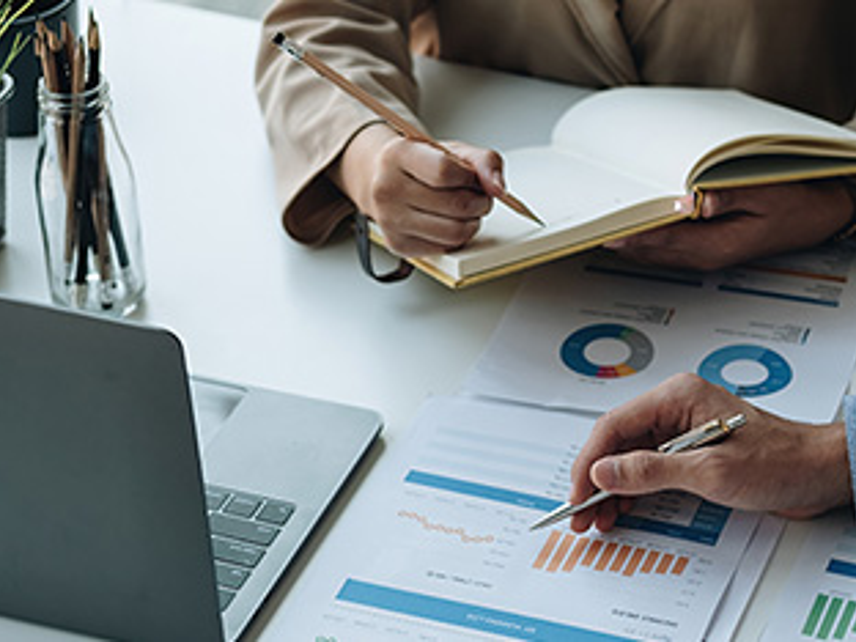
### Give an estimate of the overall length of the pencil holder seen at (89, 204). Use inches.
4.6 in

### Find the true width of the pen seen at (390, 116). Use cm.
0.8 cm

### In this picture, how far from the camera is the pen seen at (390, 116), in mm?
1701 mm

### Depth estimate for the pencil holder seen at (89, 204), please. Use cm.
165.6 cm

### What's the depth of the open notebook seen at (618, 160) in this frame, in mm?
1754 mm

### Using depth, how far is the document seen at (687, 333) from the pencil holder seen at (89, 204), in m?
0.330 m

